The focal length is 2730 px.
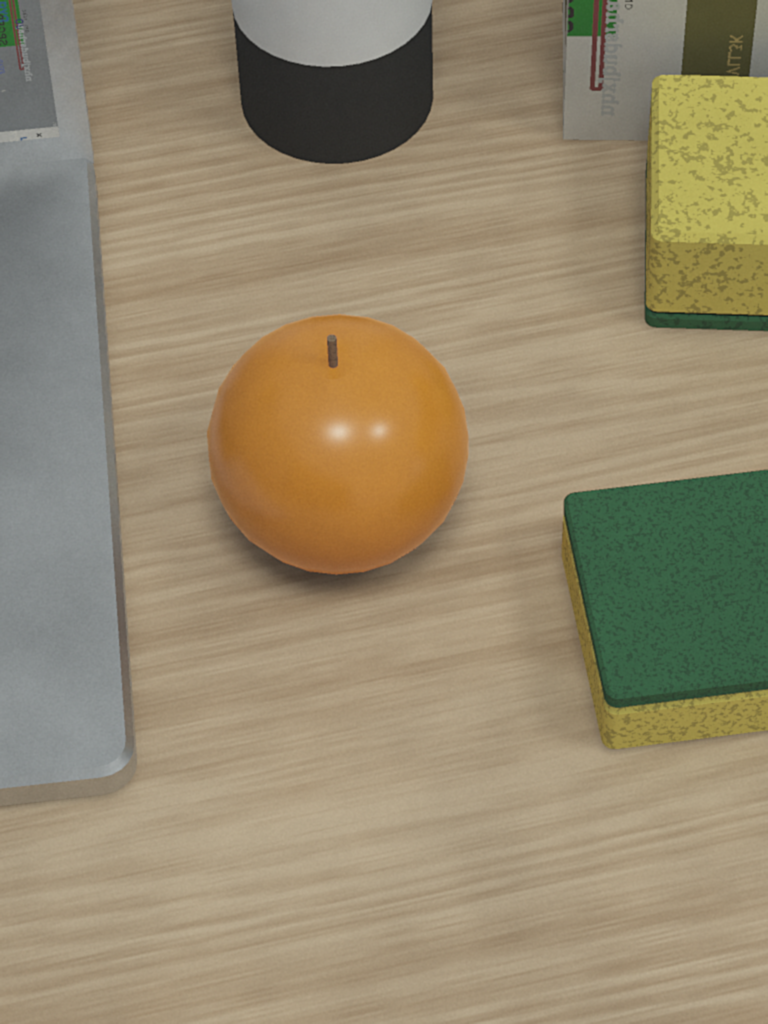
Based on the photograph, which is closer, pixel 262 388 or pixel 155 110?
pixel 262 388

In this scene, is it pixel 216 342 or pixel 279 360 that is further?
pixel 216 342

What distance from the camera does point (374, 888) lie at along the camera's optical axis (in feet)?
2.21

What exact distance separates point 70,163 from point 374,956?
278mm

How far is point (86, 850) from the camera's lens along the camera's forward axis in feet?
2.24

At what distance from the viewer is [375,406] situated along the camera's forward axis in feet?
2.27

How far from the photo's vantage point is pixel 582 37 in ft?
2.63

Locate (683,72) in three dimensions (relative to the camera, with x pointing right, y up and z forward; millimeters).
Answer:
(89, 131, 810)

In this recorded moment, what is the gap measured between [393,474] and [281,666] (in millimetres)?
63

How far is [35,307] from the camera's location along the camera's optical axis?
781mm

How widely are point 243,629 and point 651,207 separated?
167mm

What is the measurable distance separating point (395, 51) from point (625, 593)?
0.20 metres

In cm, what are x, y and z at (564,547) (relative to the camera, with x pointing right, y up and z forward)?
(4.8, -0.9, 72.5)

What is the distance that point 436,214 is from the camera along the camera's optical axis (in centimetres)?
81.6

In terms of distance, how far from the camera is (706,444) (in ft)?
2.49

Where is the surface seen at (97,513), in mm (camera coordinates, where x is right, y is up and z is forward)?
(-77, 0, 734)

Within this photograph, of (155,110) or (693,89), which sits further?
(155,110)

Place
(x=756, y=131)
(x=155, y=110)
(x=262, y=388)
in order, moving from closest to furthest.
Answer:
(x=262, y=388)
(x=756, y=131)
(x=155, y=110)

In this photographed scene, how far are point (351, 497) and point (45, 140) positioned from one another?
0.613 ft

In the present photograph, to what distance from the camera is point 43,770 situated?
68.3 centimetres

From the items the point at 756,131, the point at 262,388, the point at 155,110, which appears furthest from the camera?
the point at 155,110

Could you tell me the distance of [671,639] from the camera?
0.69m

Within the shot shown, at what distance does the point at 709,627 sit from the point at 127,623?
0.15 meters
